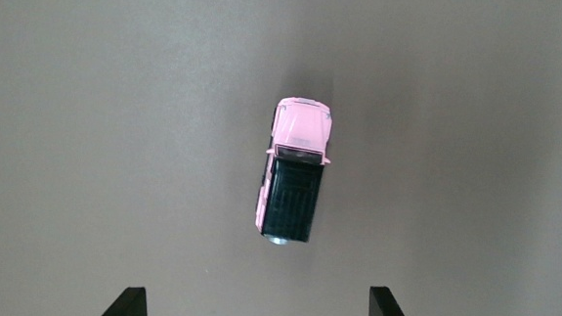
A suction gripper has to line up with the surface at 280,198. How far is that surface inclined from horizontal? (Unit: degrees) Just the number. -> 4
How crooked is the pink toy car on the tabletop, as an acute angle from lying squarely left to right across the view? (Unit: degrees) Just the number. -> 77
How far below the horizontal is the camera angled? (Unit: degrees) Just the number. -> 78
